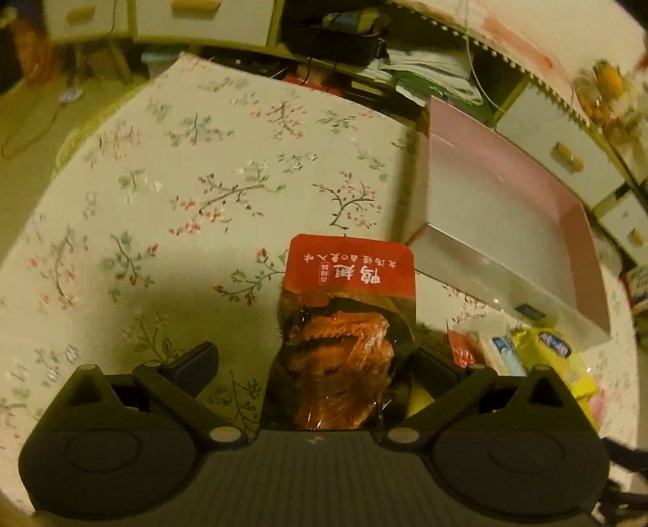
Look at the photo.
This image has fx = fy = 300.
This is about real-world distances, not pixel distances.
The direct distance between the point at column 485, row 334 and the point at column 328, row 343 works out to 12.3 cm.
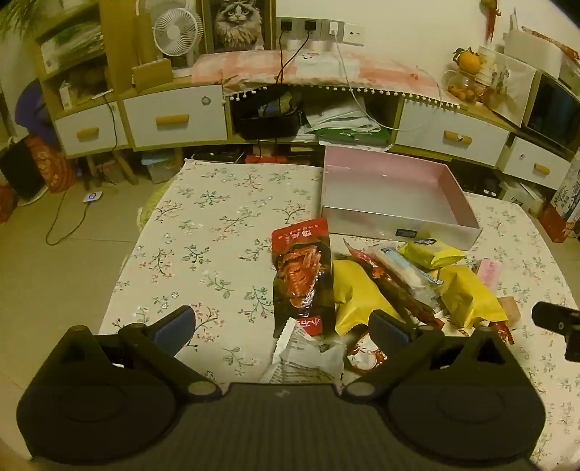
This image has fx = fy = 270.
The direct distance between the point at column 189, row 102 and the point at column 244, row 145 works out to 24.4 cm.
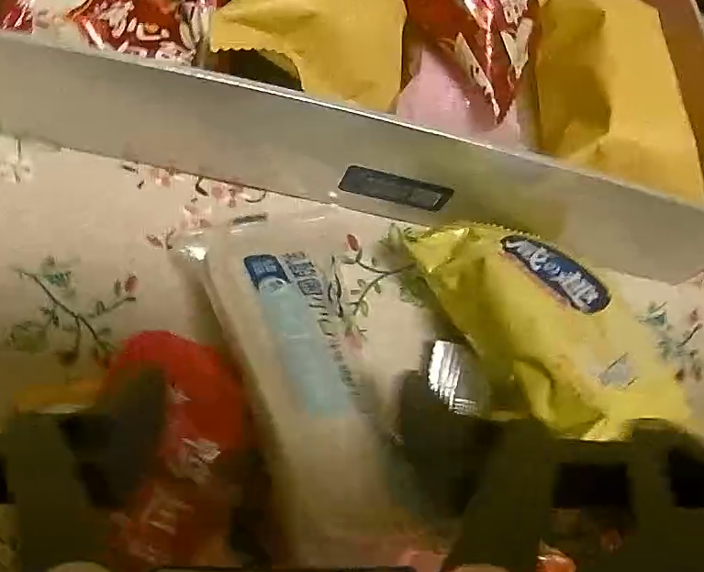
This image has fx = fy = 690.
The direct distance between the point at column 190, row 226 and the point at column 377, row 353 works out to 6.5 cm.
